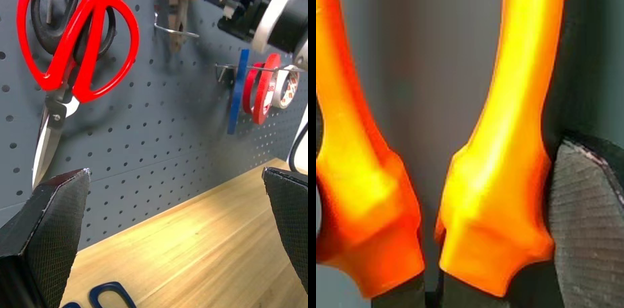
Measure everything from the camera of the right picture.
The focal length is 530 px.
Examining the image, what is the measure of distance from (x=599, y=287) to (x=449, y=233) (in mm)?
25

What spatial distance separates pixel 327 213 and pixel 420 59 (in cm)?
4.2

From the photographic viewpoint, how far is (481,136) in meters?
0.09

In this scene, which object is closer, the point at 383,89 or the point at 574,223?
the point at 574,223

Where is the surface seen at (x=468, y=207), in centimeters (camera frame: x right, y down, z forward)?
(-0.1, 0.9, 8.7)

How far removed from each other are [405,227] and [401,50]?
41mm

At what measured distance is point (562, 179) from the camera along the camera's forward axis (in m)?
0.09

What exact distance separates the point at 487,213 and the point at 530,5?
0.03 meters

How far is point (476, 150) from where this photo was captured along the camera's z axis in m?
0.09

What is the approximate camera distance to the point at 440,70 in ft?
0.37

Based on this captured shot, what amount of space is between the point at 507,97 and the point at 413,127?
36 millimetres

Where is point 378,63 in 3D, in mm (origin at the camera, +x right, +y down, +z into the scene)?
(-20, -20, 113)

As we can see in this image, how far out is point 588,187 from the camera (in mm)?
81

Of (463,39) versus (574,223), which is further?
(463,39)

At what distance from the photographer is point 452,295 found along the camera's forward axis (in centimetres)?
9.9

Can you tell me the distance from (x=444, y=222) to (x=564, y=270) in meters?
0.02

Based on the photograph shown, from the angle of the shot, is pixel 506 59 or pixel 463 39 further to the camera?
pixel 463 39

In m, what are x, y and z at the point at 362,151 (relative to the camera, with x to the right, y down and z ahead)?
(-0.017, 0.000, 0.083)

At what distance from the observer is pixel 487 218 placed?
0.286ft

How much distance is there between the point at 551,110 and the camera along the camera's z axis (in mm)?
86

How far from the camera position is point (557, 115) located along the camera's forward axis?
3.44 inches
